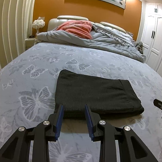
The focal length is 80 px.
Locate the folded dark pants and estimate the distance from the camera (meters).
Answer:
[95,92], 0.267 meters

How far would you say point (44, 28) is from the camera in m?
1.500

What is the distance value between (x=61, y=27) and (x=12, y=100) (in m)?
1.282

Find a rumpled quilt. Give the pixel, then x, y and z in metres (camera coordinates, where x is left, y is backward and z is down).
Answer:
(100, 39), at (-0.304, -1.110, -0.607)

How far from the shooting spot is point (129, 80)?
464mm

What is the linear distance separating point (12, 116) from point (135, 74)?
0.781m

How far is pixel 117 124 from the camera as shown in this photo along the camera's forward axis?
0.213 m

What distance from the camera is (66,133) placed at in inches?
6.79

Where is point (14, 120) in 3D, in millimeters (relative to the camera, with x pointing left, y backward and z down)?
(183, -157, 106)

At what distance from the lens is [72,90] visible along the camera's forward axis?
0.860 ft

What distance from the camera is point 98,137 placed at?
0.063 meters

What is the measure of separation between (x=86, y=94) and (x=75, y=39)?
833mm

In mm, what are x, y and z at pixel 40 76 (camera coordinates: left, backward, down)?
(178, -338, -20)

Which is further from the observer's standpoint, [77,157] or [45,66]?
[45,66]

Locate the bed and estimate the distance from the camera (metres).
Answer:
[19, 79], 0.298 metres

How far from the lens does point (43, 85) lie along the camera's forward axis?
0.296 metres

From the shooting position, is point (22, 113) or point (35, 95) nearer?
point (22, 113)

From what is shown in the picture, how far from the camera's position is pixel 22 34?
3.666ft

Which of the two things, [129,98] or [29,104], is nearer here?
[29,104]

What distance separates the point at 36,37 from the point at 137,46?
220.8 cm
